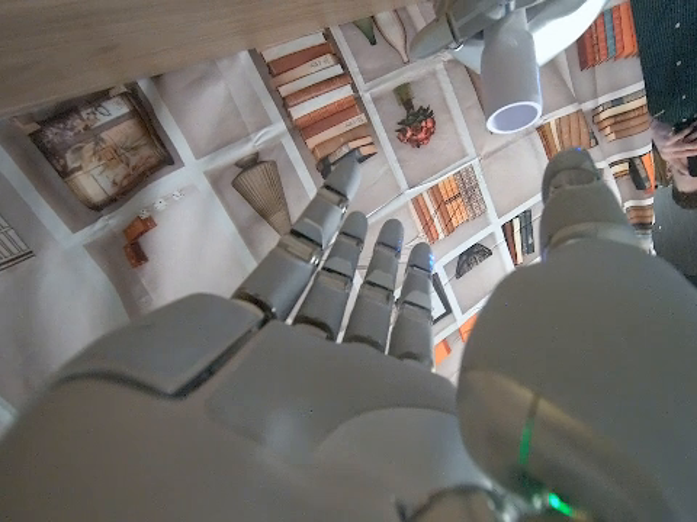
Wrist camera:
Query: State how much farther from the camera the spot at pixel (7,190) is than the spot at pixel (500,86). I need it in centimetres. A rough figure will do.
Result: 30 cm.
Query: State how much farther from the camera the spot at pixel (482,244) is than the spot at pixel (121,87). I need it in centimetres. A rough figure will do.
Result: 21 cm.
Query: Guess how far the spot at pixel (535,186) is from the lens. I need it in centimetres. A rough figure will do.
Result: 75 cm.
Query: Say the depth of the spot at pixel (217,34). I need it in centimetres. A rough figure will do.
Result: 48 cm.
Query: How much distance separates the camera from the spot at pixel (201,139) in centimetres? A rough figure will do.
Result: 53 cm.
